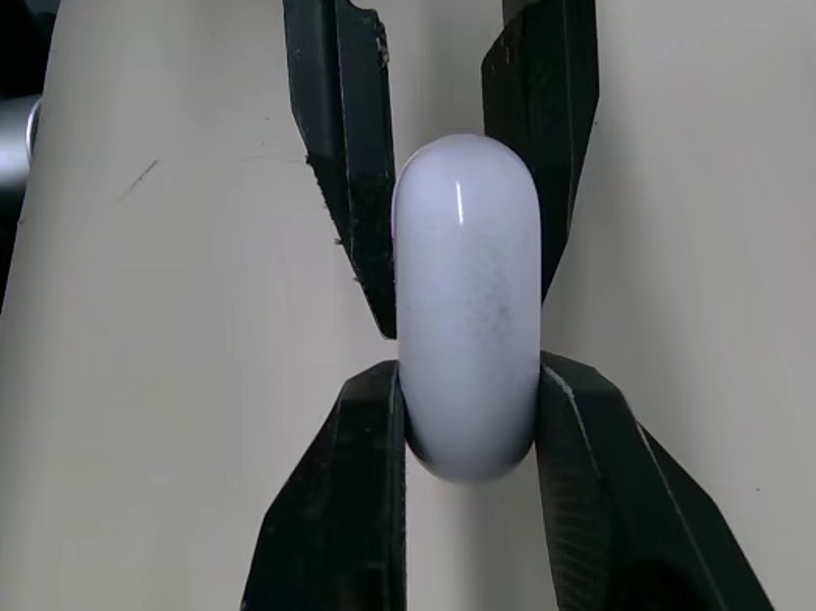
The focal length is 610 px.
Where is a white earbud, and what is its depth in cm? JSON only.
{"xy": [467, 228], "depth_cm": 7.6}
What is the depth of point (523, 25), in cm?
9.7
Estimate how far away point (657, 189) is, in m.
0.204
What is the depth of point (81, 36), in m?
0.234
